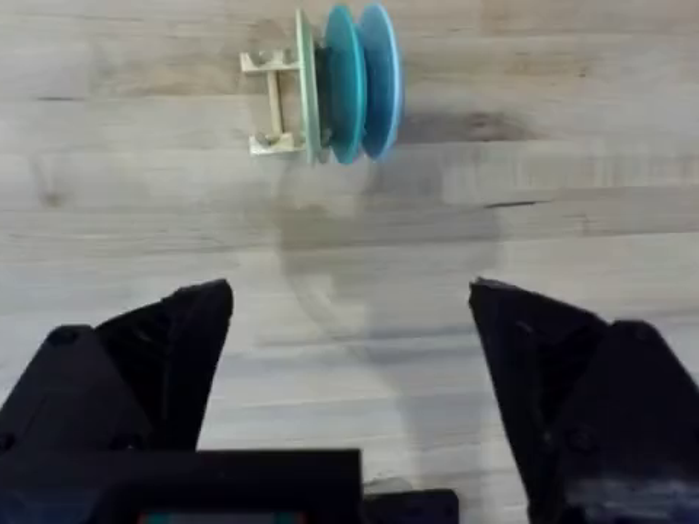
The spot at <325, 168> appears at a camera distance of 472 millimeters.
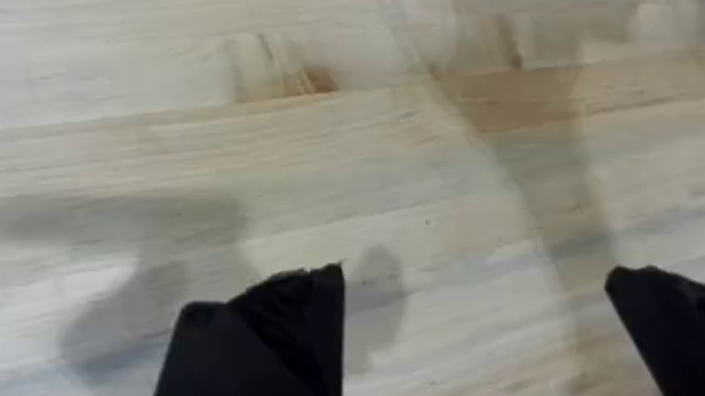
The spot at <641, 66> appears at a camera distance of 536 millimeters.
